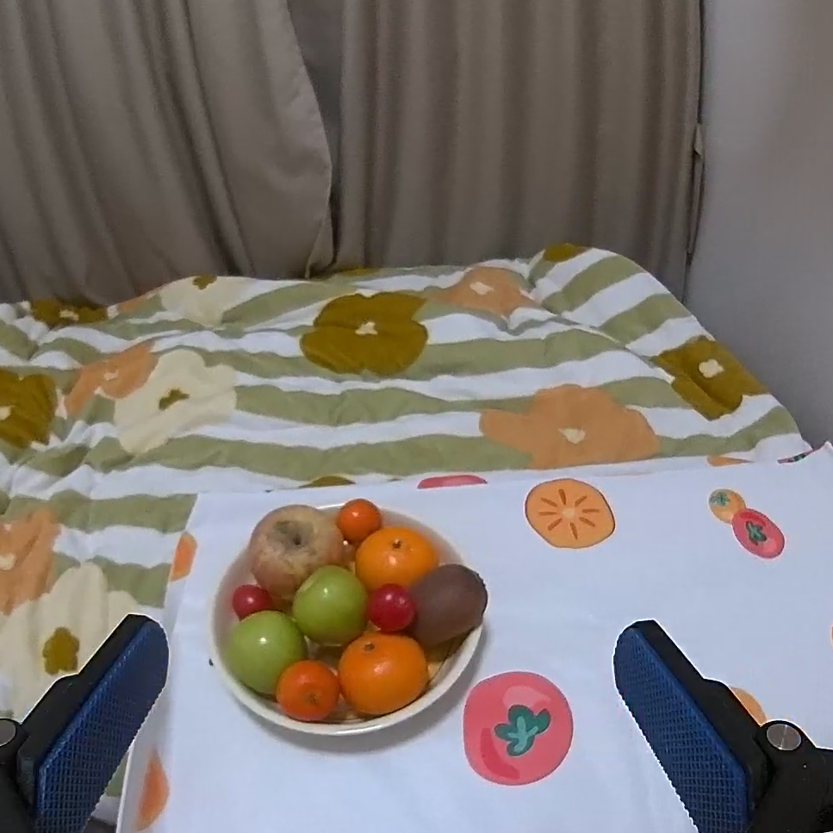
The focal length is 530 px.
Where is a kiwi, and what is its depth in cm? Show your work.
Position in the image: (450, 593)
Edges: (415, 616), (484, 584)
Apparent size = √((484 − 415)² + (616 − 584)²) = 76 px
Real size ≈ 5.0 cm
Depth = focal length × real size ÷ apparent size = 530 × 5.0 ÷ 76 = 34.9 cm
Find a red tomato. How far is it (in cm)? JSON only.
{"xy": [518, 722], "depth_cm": 32.2}
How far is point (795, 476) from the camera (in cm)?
46.9
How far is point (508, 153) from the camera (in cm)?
118.6
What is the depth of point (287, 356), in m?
1.01
